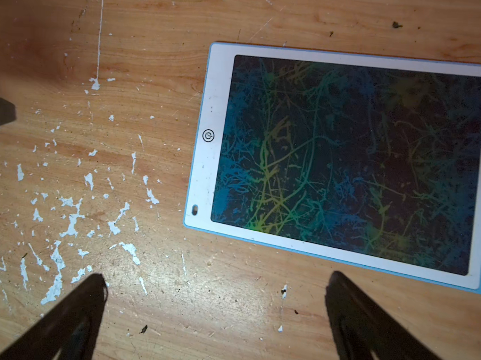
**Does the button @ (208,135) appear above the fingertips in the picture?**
Yes

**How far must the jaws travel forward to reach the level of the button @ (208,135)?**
Approximately 16.9 centimeters

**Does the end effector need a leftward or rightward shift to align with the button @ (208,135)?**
Left

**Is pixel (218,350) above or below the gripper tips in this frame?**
Below

